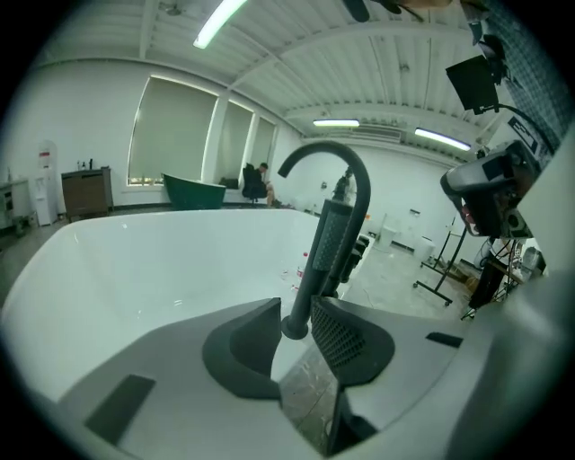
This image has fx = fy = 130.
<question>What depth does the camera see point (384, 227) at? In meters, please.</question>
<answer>roughly 2.844 meters</answer>
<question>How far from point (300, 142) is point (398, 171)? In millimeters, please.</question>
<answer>roughly 3181 millimeters</answer>
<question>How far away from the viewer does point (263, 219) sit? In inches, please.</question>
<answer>roughly 37.2 inches</answer>
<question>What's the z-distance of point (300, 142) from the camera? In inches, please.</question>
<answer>roughly 165.1 inches</answer>
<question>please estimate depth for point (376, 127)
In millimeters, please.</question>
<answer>roughly 2374 millimeters</answer>
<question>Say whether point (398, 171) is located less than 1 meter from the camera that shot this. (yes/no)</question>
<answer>no</answer>
